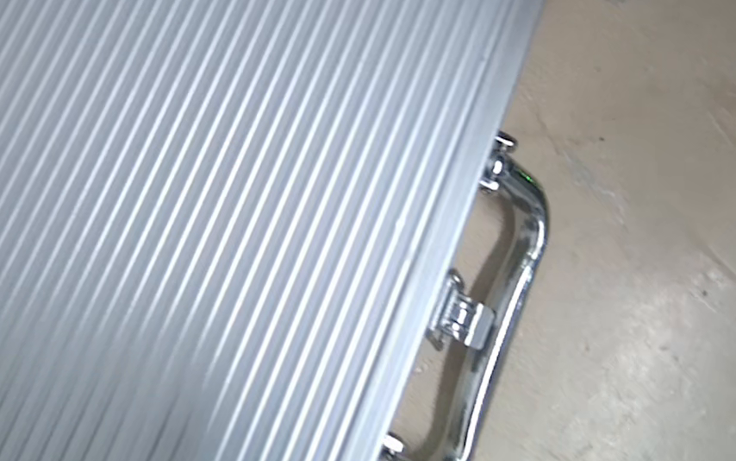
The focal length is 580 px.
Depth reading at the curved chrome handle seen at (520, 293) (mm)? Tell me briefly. Around 222 mm.
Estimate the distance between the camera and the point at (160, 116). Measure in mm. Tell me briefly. The point at (160, 116) sits about 149 mm away.
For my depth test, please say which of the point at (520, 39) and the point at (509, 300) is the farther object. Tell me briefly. The point at (509, 300) is more distant.
